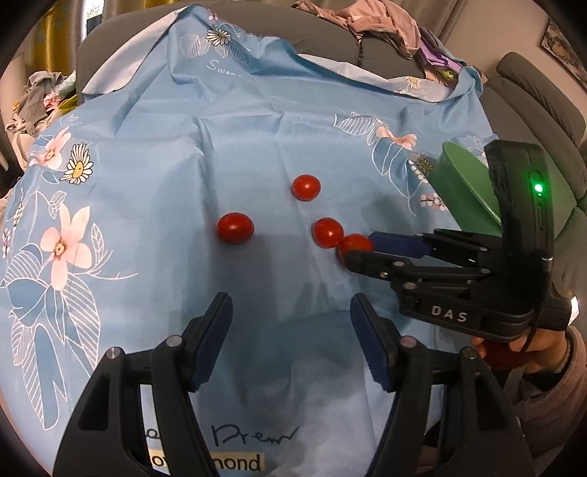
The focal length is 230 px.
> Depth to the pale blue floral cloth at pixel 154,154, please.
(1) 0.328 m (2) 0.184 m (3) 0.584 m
2
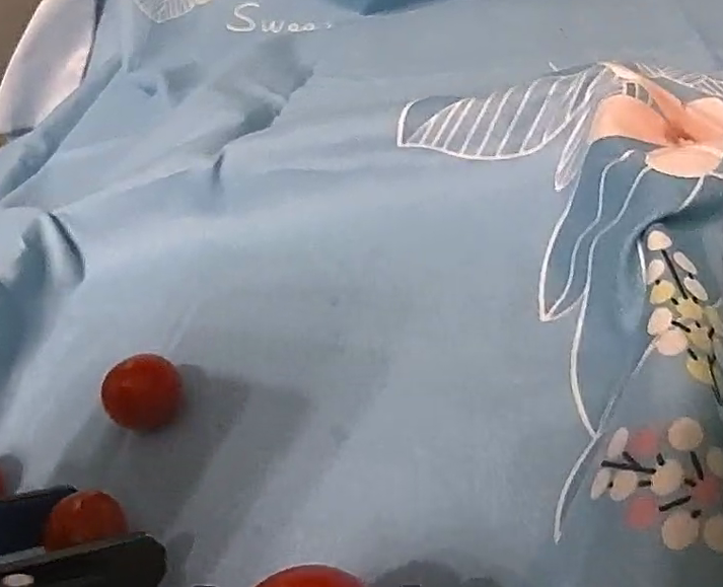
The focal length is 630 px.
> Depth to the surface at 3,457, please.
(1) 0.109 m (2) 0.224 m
2
